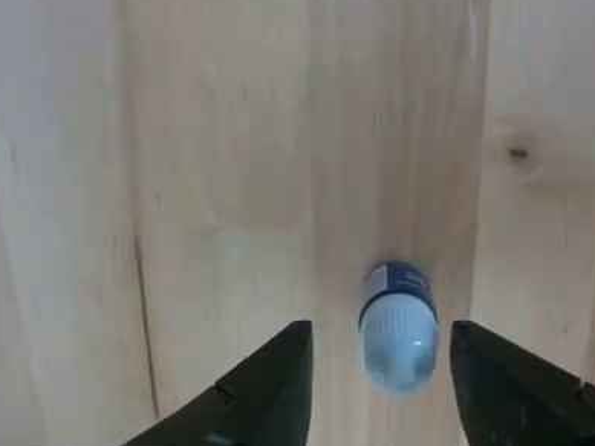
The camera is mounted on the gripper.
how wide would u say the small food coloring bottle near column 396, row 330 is 1.8 centimeters
